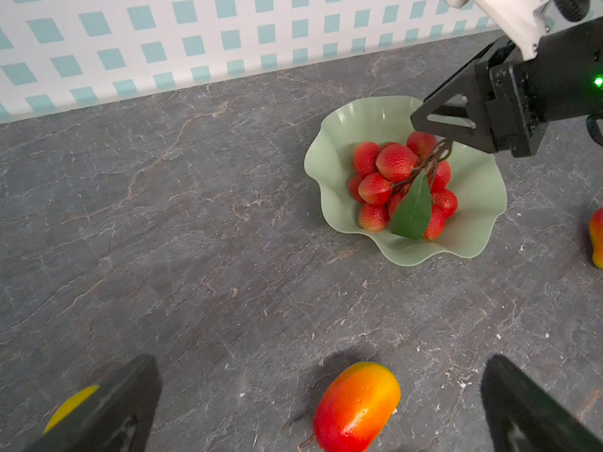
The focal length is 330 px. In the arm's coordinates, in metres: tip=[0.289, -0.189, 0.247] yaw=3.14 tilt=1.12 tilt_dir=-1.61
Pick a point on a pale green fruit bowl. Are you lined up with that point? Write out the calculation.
Pale green fruit bowl: at (369, 119)
Spot straight below the gripper: (299, 428)
Offset right in the image ≈ 0.085 m
Offset up in the image ≈ 0.321 m
Image right, in the arm's axes = (cos(yaw), sin(yaw)) = (cos(3.14), sin(3.14)) = (-1.000, 0.002)
Image up, in the arm's axes = (-sin(yaw), cos(yaw)) = (-0.002, -1.000)
Move = offset right × image right + offset up × image up = 0.085 × (-1.000, 0.002) + 0.321 × (-0.002, -1.000) = (-0.086, -0.321) m
Goal = tip + move = (0.289, -0.189) + (-0.086, -0.321) = (0.203, -0.510) m
Length of the move = √((-0.086)² + (-0.321)²) = 0.332 m
Lined up (within 0.02 m)? 0.332 ≥ 0.02, so no
